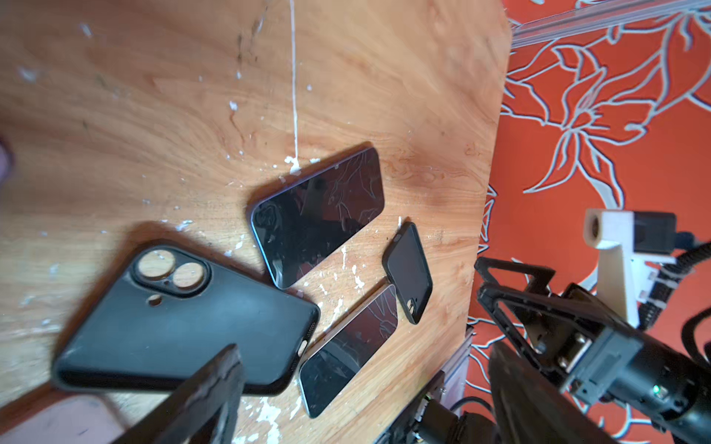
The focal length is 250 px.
Relative to the camera, the spot at <275, 129> sits at a depth of 18.1 centimetres.
The spot at <340, 236> lies at roughly 23.6 centimetres from the camera.
The spot at <320, 189> lies at roughly 20.9 centimetres from the camera.
In this image, the spot at <556, 46> is behind the spot at <214, 291> by roughly 42.2 centimetres.
The spot at <630, 282> appears at a camera distance of 19.4 centimetres.
distance from the spot at <320, 189> to the spot at <607, 158> is roughly 64.8 centimetres
